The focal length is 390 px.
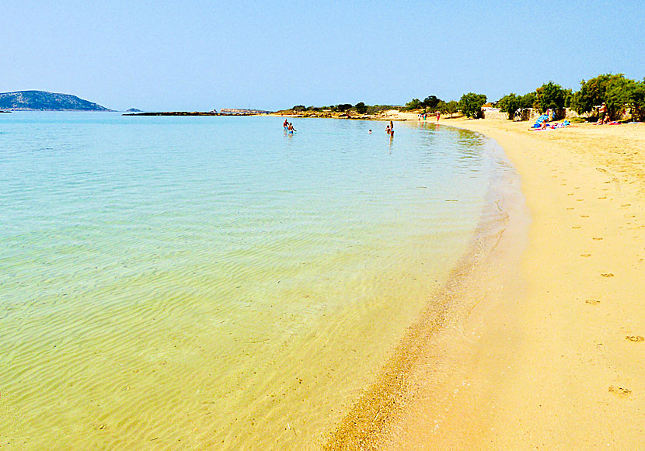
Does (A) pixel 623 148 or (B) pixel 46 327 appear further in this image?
(A) pixel 623 148

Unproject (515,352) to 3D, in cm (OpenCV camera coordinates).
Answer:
(235, 155, 470)

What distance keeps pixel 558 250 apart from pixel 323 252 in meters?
4.82

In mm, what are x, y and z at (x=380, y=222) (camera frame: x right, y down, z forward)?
(1607, -86, 10750)

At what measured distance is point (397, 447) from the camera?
3455mm

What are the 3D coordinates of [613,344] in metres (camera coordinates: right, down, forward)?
(3.47, 1.42, 4.62)

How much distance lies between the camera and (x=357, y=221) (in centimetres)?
1086

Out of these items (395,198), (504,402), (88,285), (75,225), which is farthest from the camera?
(395,198)

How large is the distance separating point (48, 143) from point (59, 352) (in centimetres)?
4178

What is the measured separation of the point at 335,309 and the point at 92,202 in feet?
35.8

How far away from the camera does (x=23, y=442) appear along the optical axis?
368 cm

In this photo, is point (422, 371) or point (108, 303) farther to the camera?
point (108, 303)

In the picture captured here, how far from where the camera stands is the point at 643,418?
351cm

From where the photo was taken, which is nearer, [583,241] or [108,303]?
[108,303]

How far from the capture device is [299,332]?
17.6 feet

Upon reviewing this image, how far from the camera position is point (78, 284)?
6.84 m

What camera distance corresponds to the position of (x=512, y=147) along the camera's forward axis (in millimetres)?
30922

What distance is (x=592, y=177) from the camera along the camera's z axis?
1439 cm

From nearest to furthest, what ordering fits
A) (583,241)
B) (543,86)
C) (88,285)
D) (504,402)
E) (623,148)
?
(504,402)
(88,285)
(583,241)
(623,148)
(543,86)

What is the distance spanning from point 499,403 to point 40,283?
7.49 m

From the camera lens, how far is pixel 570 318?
5301 mm

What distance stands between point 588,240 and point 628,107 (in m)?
48.0

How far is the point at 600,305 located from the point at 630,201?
6.79 m
